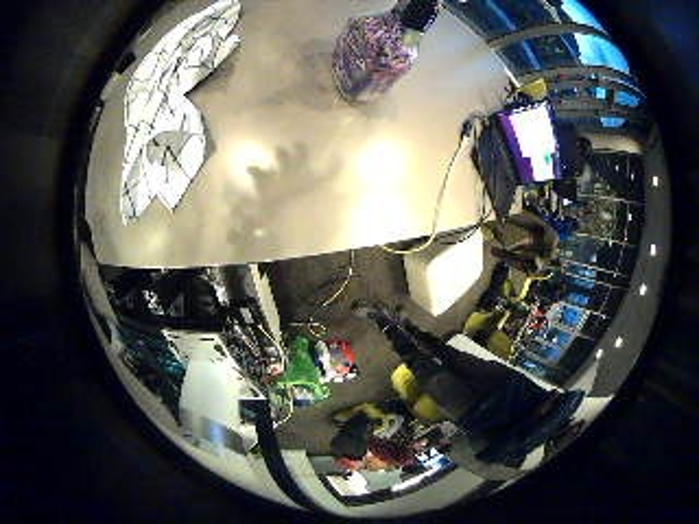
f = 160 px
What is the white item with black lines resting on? The pale tabletop
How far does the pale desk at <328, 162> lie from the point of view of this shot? about 24.7 centimetres
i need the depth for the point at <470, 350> about 152.4 centimetres
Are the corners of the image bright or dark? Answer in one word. Dark
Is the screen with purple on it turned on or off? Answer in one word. On
